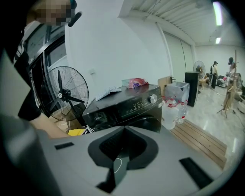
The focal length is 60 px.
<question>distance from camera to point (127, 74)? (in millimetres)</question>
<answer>About 1086 millimetres</answer>
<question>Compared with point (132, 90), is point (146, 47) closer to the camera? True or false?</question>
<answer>False</answer>
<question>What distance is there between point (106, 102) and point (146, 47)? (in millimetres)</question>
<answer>About 1454 millimetres</answer>
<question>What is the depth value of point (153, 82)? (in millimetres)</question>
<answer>About 1283 millimetres</answer>
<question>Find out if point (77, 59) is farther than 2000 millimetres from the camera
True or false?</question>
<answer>False</answer>
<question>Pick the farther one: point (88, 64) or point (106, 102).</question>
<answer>Point (88, 64)</answer>
